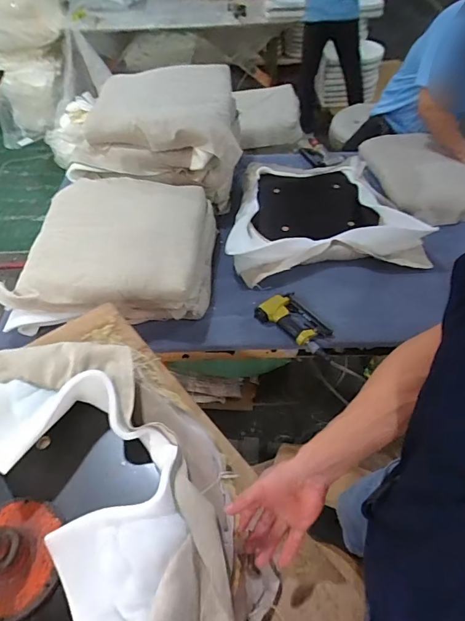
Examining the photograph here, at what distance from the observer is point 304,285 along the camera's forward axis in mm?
1282

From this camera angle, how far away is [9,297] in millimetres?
1124

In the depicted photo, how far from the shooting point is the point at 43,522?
22.70 inches

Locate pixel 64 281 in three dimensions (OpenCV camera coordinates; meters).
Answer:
(-0.443, -0.075, 1.123)

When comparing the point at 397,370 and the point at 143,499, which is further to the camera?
the point at 143,499

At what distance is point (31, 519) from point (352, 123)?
204.9cm

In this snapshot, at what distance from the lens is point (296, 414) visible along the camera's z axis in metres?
1.882

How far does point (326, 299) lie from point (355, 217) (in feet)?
1.315

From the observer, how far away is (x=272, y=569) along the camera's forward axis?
592 millimetres

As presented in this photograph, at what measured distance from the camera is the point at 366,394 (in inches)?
20.67

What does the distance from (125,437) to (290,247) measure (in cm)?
82.4

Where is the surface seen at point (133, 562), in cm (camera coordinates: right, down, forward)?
(-11.7, 29.8, 50.5)

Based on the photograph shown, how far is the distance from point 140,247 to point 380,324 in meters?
0.699

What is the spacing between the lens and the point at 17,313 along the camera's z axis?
3.667 feet

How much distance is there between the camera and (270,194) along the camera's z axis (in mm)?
1509

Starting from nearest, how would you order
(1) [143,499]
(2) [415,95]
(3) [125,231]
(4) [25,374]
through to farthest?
(1) [143,499] → (4) [25,374] → (3) [125,231] → (2) [415,95]

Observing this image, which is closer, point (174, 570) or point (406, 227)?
point (174, 570)

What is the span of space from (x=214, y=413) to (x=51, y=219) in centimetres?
103.2

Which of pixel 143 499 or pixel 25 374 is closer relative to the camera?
pixel 143 499

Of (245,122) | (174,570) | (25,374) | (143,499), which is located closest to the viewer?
(174,570)

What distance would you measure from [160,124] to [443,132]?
3.272 feet

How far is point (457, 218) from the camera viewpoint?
1480 mm

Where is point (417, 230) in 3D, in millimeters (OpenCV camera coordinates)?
(568, -247, 1312)
